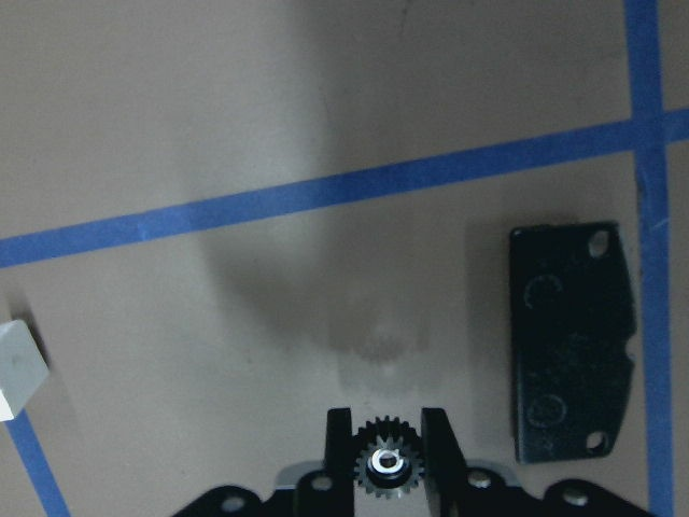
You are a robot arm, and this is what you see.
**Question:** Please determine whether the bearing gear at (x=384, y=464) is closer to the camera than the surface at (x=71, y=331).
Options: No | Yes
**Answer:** Yes

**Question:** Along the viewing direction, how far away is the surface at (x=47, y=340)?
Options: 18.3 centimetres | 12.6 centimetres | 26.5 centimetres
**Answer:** 18.3 centimetres

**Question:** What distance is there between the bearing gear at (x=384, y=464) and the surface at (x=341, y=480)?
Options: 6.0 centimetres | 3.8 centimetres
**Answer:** 3.8 centimetres

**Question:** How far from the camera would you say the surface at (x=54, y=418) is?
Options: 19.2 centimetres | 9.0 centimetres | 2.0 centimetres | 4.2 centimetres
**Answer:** 19.2 centimetres

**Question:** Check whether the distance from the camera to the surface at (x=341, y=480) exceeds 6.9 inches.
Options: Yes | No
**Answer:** No

